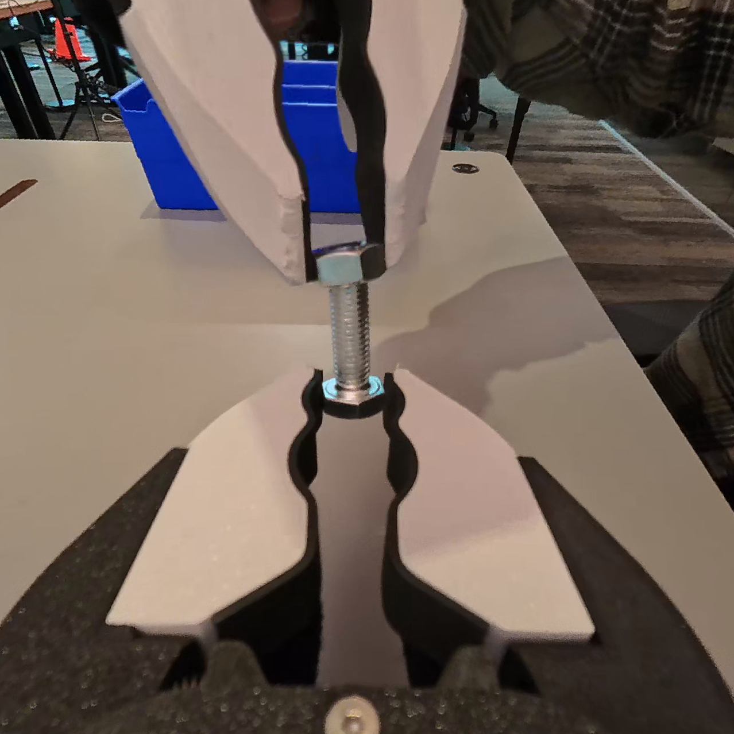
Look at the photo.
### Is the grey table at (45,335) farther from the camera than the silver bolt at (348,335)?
Yep.

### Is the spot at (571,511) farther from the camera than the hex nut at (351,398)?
Nope.

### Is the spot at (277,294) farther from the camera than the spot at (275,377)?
Yep.

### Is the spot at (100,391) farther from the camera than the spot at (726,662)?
Yep.

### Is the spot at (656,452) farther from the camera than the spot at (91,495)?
Yep.

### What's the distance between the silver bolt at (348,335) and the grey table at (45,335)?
31.6 cm.

